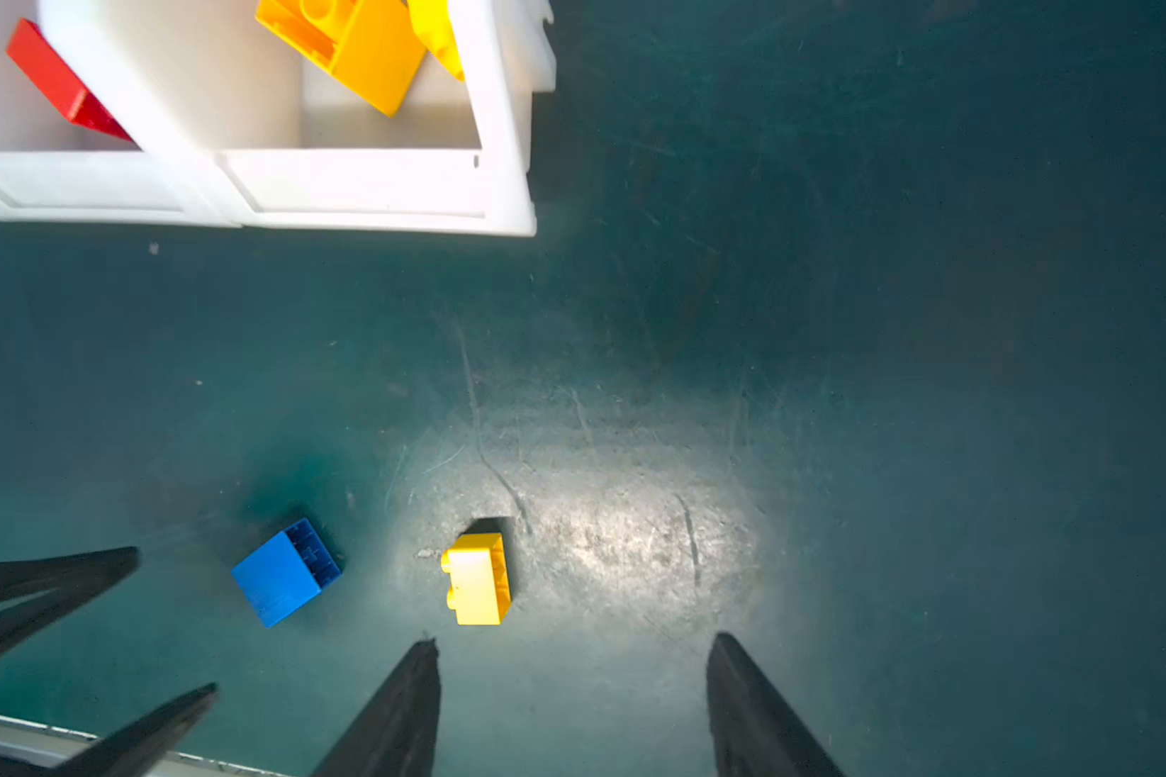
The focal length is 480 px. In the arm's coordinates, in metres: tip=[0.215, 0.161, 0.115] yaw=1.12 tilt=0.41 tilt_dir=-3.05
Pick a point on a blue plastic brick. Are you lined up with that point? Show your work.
Blue plastic brick: pixel (288, 571)
Going straight down, the gripper lands at: (612, 493)
Gap right in the image ≈ -0.149 m
Gap up in the image ≈ -0.040 m
Image right, in the arm's axes = (cos(yaw), sin(yaw)) = (cos(1.12), sin(1.12)) = (0.436, 0.900)
Image up, in the arm's axes = (-sin(yaw), cos(yaw)) = (-0.900, 0.436)
Move = gap right * image right + gap up * image up = -0.149 * (0.436, 0.900) + (-0.040) * (-0.900, 0.436) = (-0.029, -0.152) m
Target = tip + move = (0.215, 0.161) + (-0.029, -0.152) = (0.186, 0.009) m
Length of the move = sqrt((-0.029)^2 + (-0.152)^2) = 0.155 m
Lined up (within 0.02 m)? 0.155 >= 0.02, so no
